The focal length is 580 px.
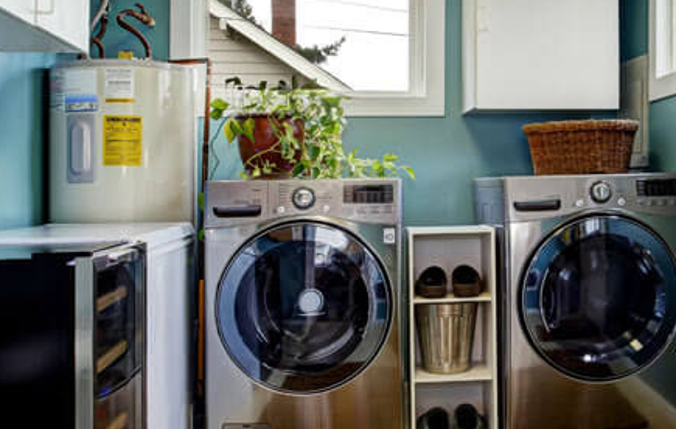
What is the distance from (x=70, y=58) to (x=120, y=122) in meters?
0.56

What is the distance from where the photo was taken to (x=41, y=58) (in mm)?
2272

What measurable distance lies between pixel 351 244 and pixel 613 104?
129cm

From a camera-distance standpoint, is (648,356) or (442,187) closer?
(648,356)

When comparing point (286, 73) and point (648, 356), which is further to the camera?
point (286, 73)

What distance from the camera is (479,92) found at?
2.38 metres

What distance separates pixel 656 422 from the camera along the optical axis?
6.61 feet

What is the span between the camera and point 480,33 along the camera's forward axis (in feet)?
7.82

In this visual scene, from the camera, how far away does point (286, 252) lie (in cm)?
202

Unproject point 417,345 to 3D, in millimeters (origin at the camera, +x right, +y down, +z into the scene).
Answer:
(339, 560, 2439)

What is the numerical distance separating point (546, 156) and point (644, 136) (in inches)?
21.0

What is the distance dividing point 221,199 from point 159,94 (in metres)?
0.51

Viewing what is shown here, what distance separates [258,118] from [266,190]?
12.0 inches

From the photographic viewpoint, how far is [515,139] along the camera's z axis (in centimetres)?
263

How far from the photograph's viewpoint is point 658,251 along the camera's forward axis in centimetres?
201

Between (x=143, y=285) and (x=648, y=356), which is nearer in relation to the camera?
(x=143, y=285)

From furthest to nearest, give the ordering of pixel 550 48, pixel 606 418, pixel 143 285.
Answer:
1. pixel 550 48
2. pixel 606 418
3. pixel 143 285

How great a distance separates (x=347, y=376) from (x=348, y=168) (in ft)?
3.05

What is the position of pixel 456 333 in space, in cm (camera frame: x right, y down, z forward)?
(44, 44, 213)

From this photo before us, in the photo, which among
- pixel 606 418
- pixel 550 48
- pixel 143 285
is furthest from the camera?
pixel 550 48

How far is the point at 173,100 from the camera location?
2.26 meters

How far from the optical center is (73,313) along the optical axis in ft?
3.68

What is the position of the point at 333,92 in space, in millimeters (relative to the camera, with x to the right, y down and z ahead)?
(-17, -545, 2623)
